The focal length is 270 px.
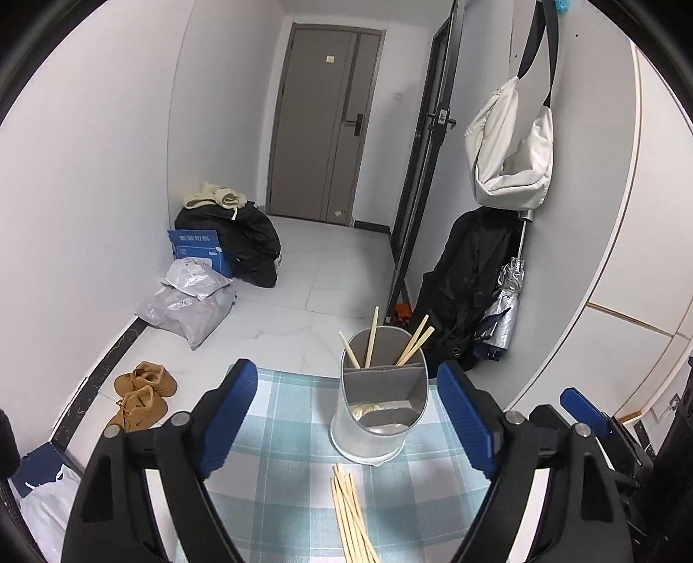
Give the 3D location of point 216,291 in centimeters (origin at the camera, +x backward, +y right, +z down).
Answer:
(-113.0, -59.4, -1.9)

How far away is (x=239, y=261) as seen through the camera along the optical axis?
4.105 feet

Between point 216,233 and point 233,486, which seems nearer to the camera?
point 233,486

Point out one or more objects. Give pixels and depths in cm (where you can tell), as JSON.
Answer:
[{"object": "blue box", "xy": [199, 251], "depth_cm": 116.8}, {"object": "black coat", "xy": [471, 295], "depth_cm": 53.7}, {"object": "blue-checked tablecloth", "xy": [282, 484], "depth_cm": 28.6}, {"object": "grey utensil holder", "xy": [381, 402]}, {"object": "white bag", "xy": [496, 146], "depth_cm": 40.8}, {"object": "silver umbrella", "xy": [504, 303], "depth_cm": 48.2}]

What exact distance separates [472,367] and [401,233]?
1712 millimetres

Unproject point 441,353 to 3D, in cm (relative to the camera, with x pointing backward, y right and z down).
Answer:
(-59.0, 22.2, 13.5)

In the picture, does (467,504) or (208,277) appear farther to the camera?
(208,277)

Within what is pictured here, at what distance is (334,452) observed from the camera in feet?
1.137

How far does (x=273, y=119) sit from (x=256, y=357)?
2.100 meters

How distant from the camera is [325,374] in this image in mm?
1003

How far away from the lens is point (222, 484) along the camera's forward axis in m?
0.263

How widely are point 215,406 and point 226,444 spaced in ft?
0.045

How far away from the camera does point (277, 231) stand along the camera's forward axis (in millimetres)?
2161

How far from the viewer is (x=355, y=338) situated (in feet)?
1.055

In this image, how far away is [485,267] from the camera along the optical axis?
1.652 ft

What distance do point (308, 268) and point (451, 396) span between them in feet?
5.377

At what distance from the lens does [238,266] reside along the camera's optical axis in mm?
1296

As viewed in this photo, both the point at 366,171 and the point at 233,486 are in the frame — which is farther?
the point at 366,171
